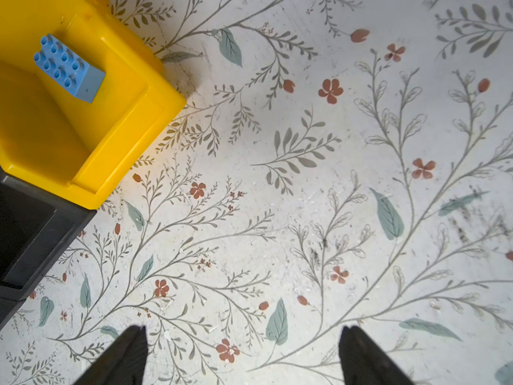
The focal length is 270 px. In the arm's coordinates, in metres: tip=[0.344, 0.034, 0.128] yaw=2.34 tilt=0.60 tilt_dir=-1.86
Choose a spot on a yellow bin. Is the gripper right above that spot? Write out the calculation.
Yellow bin: pixel (164, 103)
Spot straight below the gripper: (298, 267)
Offset right in the image ≈ -0.091 m
Offset up in the image ≈ 0.113 m
Image right, in the arm's axes = (cos(yaw), sin(yaw)) = (cos(2.34), sin(2.34)) = (-0.696, 0.718)
Image up, in the arm's axes = (-sin(yaw), cos(yaw)) = (-0.718, -0.696)
Move = offset right * image right + offset up * image up = -0.091 * (-0.696, 0.718) + 0.113 * (-0.718, -0.696) = (-0.018, -0.144) m
New position = tip + move = (0.344, 0.034) + (-0.018, -0.144) = (0.326, -0.110) m
Length of the move = sqrt((-0.018)^2 + (-0.144)^2) = 0.145 m
Lined up (within 0.02 m)? 0.145 >= 0.02, so no
